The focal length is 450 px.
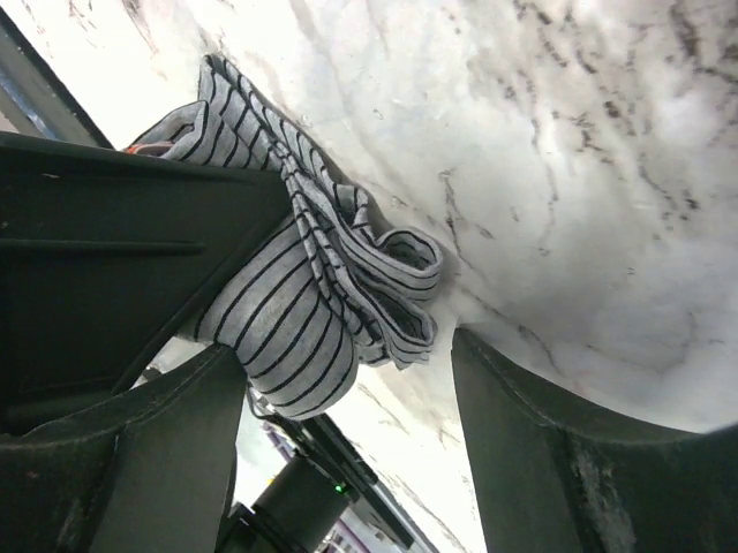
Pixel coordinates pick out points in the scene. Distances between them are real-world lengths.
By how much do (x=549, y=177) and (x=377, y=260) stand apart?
5.5 cm

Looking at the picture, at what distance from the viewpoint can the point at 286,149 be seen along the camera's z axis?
0.139 meters

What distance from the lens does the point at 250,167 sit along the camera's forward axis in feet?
0.471

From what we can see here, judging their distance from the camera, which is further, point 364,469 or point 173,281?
point 364,469

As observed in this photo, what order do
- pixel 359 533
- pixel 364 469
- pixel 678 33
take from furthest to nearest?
pixel 359 533
pixel 364 469
pixel 678 33

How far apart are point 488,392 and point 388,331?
1.74 inches

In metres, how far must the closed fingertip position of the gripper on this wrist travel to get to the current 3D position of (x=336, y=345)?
0.013

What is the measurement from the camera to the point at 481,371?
106mm

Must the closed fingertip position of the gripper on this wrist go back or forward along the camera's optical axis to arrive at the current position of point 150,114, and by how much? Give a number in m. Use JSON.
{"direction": "forward", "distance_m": 0.041}

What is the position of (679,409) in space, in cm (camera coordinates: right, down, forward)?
(7.6, 3.2, 11.1)

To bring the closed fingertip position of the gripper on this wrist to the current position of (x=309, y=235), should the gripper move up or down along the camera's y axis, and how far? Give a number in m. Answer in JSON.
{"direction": "up", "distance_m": 0.033}

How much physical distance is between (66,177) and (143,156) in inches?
0.75

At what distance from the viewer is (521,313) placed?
0.125 metres

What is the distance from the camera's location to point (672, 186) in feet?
0.260

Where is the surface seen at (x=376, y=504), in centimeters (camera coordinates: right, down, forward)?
(0.4, 19.2, 38.4)

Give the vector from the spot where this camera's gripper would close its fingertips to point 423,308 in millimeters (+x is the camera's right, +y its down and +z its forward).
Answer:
(23, -10, 1)

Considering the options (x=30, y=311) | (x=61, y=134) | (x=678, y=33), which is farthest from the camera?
(x=61, y=134)

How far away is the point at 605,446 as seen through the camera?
50 mm

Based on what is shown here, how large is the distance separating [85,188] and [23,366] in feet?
0.145

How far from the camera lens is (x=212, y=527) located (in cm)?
10.4

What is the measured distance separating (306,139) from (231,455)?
9.0 cm

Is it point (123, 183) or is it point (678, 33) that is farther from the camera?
point (123, 183)

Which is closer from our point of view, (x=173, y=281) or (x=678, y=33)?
(x=678, y=33)

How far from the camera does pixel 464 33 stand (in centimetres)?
8.5

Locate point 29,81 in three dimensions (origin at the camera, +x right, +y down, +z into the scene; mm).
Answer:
(-203, -117, 265)

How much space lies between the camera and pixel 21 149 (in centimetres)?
9.8

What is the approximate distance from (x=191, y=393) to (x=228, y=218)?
59 millimetres
